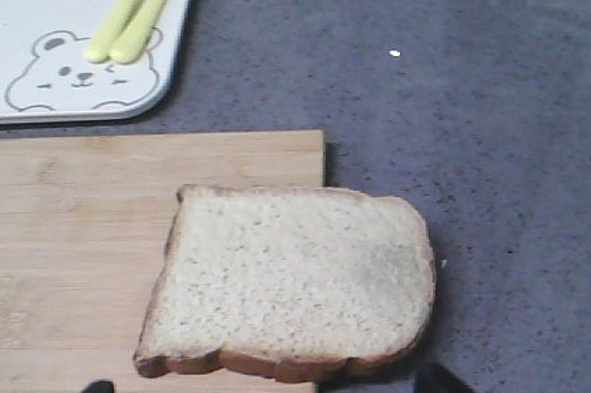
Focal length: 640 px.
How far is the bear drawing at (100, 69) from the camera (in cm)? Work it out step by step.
Actual span ≈ 10.3 cm
Edge pixels: (23, 71), (154, 68)
Span in the image = √((154 - 23)² + (71 - 68)²) = 131 px
Depth = focal length × actual span / span in the image = 640 × 10.3 / 131 = 50.3 cm
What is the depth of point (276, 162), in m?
0.39
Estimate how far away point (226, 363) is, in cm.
30.5
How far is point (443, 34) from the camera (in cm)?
46.6
